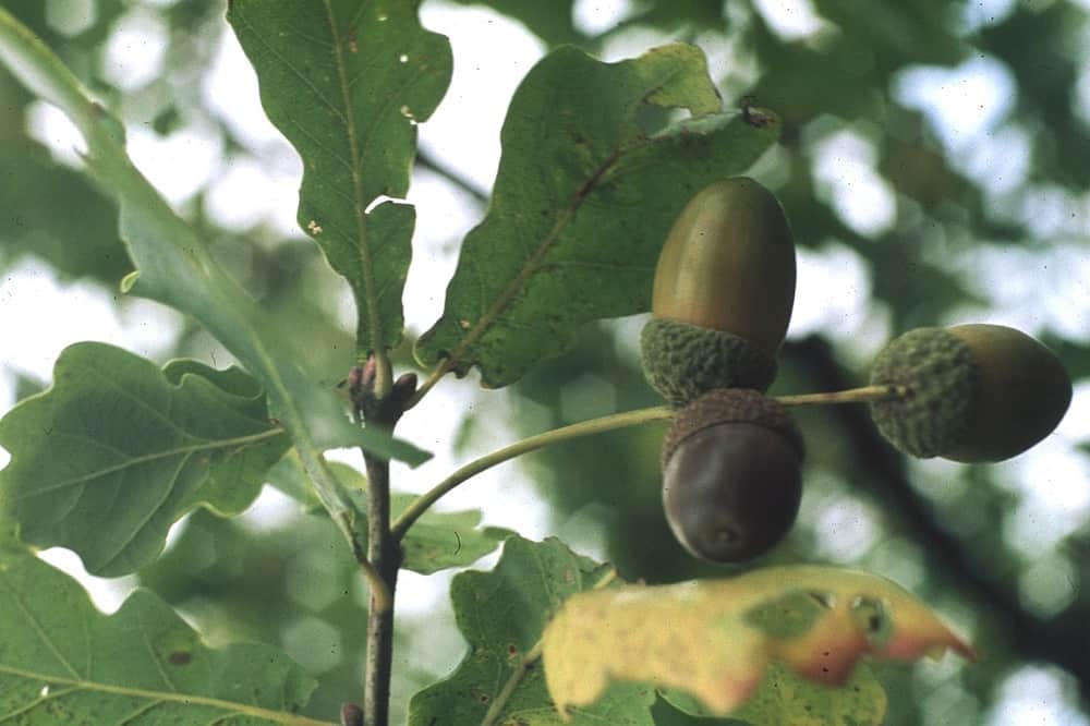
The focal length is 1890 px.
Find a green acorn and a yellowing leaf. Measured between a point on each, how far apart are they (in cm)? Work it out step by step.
Green acorn: pixel (722, 294), depth ≈ 24.8 cm
Yellowing leaf: pixel (736, 634), depth ≈ 19.9 cm
Gap in the image plane ≈ 3.8 cm
Depth gap = 24.8 - 19.9 = 4.9 cm
Total distance = sqrt(gap in the image plane^2 + depth gap^2) = sqrt(3.8^2 + 4.9^2) = 6.2 cm
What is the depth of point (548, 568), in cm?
26.2
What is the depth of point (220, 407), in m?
0.28
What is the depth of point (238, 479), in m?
0.29
